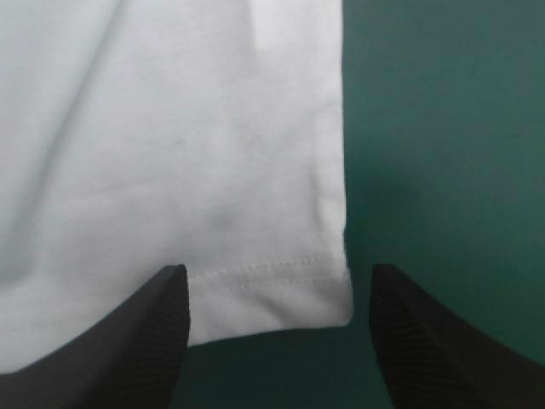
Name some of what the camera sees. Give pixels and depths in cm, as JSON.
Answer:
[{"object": "T-shirt", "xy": [213, 187], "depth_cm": 13.1}]

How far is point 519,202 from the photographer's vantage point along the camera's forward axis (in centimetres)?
13.7

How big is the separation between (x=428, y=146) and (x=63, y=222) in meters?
0.117

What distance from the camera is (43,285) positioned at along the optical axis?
0.140 m

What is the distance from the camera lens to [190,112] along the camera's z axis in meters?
0.126

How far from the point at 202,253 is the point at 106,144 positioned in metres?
0.045

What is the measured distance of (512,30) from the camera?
0.406 ft

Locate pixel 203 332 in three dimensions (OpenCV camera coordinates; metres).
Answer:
(-0.023, 0.050, 0.142)

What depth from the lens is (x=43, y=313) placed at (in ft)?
0.464

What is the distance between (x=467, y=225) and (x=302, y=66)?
0.246ft

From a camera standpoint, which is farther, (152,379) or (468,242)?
(468,242)

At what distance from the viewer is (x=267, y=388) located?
6.00 inches

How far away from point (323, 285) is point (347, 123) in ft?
0.175

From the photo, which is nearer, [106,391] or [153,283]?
[106,391]

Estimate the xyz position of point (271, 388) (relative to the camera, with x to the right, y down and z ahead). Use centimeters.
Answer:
(0.0, 7.4, 15.2)

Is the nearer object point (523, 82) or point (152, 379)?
point (152, 379)

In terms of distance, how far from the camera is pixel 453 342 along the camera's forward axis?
7.9 centimetres

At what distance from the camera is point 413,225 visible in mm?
139
